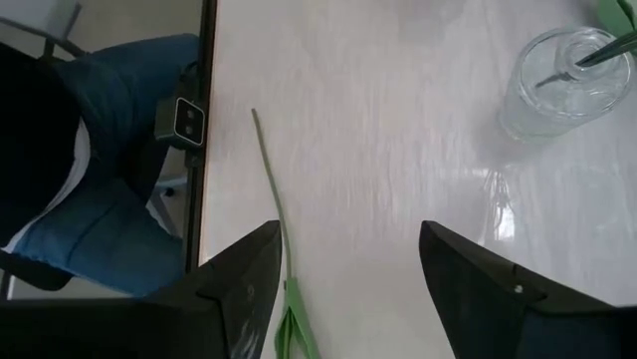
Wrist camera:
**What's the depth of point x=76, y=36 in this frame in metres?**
1.687m

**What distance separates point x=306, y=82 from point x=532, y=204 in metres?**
0.254m

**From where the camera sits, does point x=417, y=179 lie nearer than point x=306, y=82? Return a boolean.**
True

